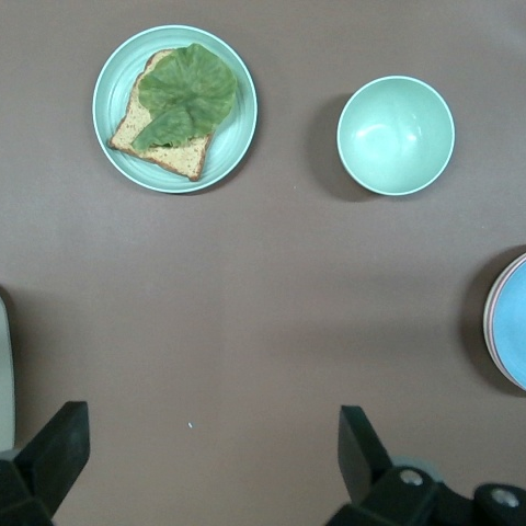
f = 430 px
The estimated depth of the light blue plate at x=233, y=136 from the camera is fifty-three centimetres.
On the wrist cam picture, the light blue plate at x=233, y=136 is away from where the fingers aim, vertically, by nineteen centimetres up.
